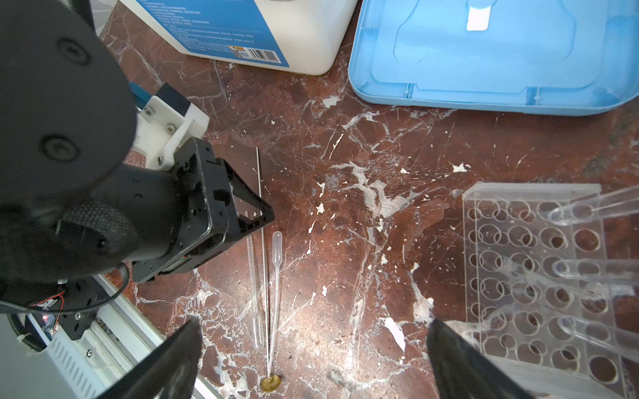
Question: Does the blue lid lie on the left-hand or right-hand side of the gripper? Reply in plain English.
Answer: Should be right.

Question: Looking at this wrist-camera photo, should the end effector go up or down to be pointed right at the blue lid? Reply in plain English.
Answer: Direction: up.

Question: In the direction the gripper is pointing, how far off is the blue lid? Reply in plain English.
Answer: Approximately 18.8 centimeters.

